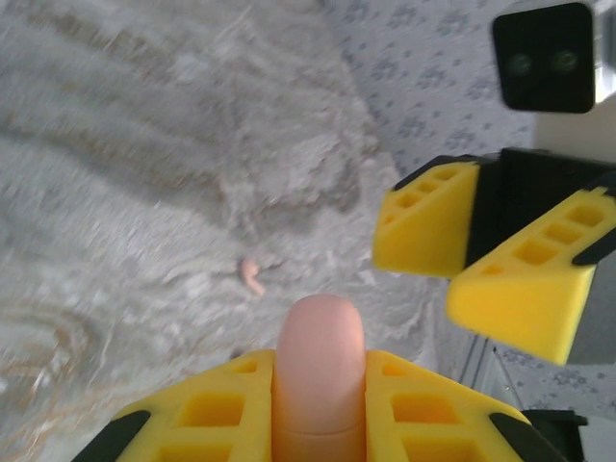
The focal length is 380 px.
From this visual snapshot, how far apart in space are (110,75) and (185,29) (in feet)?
0.38

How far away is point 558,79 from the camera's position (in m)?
0.14

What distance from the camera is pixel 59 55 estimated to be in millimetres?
256

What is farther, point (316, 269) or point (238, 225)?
point (316, 269)

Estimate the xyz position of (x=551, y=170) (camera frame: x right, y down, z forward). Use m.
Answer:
(0.101, -0.026, 0.158)

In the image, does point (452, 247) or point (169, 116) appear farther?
point (169, 116)

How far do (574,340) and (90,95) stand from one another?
308 millimetres

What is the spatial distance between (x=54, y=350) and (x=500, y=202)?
0.24 meters

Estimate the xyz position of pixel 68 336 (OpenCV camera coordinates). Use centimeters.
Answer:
(-13.4, 5.8, 20.6)

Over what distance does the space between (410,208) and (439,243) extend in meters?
0.03

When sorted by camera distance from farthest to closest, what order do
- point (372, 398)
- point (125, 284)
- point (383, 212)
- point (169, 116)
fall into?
point (169, 116), point (125, 284), point (383, 212), point (372, 398)

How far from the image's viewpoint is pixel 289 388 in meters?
0.07

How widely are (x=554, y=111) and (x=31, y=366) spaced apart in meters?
0.27

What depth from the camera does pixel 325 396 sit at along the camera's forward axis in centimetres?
7.1

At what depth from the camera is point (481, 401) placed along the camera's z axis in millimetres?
65

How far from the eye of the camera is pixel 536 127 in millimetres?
178

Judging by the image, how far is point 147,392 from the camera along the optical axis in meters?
0.23

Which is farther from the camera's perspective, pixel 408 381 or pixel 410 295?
pixel 410 295

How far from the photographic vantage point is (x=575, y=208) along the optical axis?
0.412 ft

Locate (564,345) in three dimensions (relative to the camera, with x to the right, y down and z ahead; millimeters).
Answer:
(75, 34, 112)

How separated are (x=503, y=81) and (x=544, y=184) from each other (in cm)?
4.8

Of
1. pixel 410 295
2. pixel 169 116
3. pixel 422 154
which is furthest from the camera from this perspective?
pixel 422 154

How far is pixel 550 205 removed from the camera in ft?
0.54
